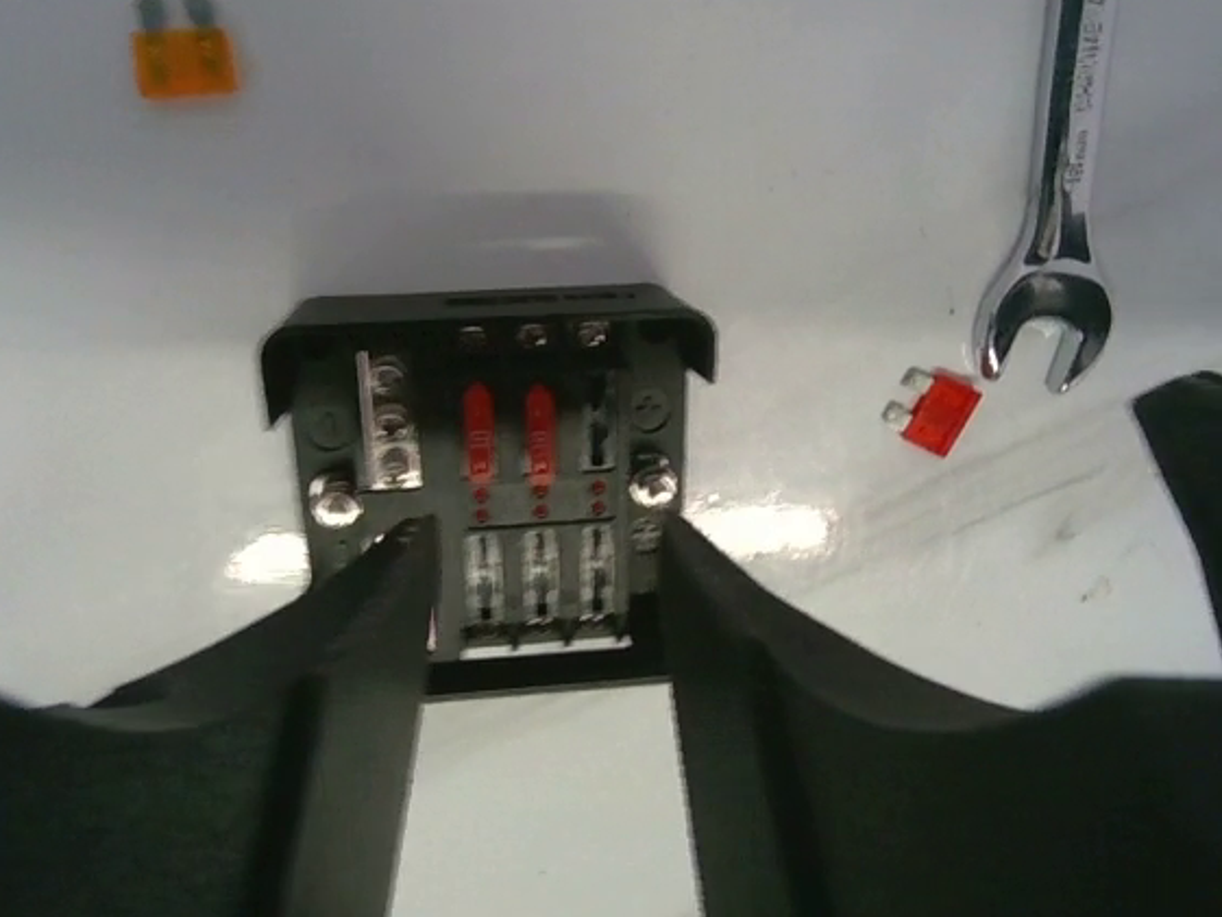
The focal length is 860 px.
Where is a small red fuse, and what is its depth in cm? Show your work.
Location: (946, 404)
Endpoints: (912, 441), (949, 374)
Size in the image = √((949 - 912)² + (441 - 374)²) = 77 px
Actual size ≈ 1.9 cm
Depth = focal length × actual size / size in the image = 860 × 1.9 / 77 = 21.2 cm
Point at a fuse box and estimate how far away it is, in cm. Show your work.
Location: (515, 414)
Endpoints: (485, 293), (501, 687)
Size in the image = √((501 - 485)² + (687 - 293)²) = 394 px
Actual size ≈ 8.7 cm
Depth = focal length × actual size / size in the image = 860 × 8.7 / 394 = 19.0 cm
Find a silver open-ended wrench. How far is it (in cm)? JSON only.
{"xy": [1048, 279], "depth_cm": 20.1}
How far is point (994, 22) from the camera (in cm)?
18.5
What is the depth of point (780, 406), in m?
0.209
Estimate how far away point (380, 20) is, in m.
0.173
